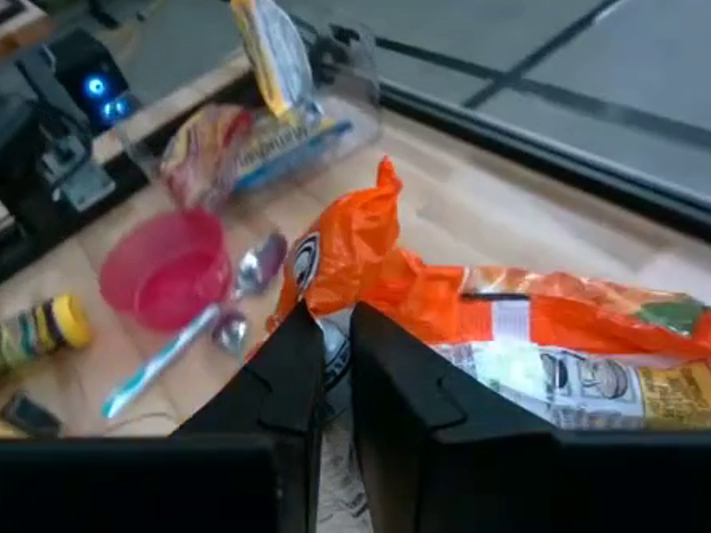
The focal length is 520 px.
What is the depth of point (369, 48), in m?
0.50
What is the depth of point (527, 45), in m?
2.20
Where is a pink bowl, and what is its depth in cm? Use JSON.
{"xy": [164, 276], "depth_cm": 47.8}
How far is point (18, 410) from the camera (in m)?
0.38
